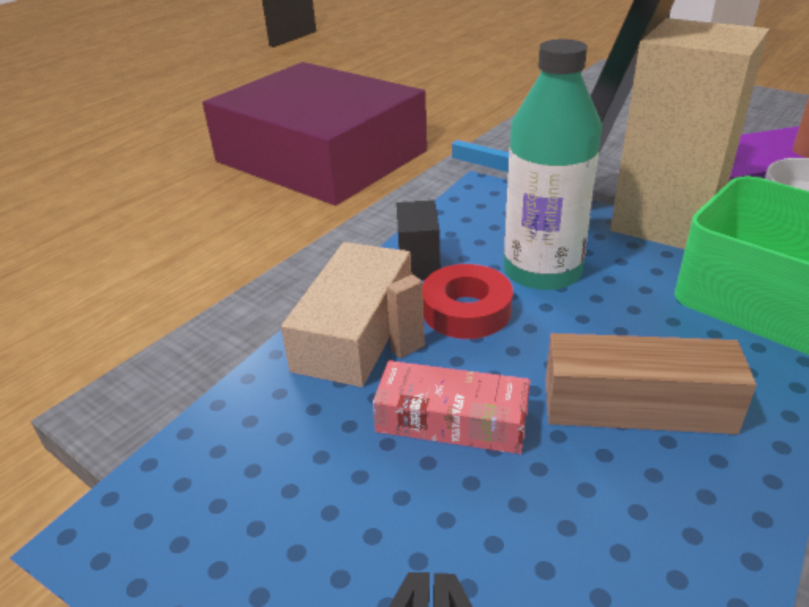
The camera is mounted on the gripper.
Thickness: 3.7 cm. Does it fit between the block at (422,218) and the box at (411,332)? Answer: yes
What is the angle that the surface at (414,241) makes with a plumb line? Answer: 0°
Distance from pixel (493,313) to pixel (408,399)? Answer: 10.5 cm
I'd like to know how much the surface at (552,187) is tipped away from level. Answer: 90°
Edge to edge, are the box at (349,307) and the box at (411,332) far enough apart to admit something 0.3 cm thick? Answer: yes
